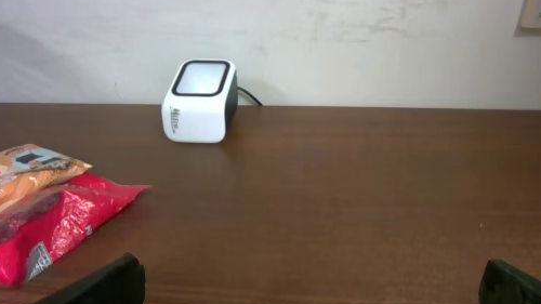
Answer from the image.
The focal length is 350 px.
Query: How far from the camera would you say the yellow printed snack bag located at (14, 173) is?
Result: approx. 0.360m
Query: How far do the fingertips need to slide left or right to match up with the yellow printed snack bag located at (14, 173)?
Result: left 0.309m
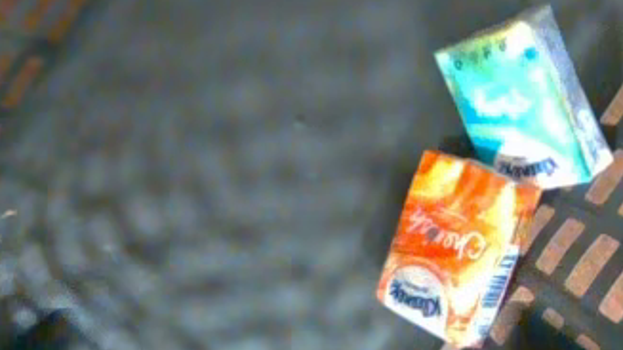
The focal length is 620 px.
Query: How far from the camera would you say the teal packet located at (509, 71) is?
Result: approx. 0.267m
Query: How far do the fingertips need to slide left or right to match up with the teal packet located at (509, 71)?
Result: right 0.094m
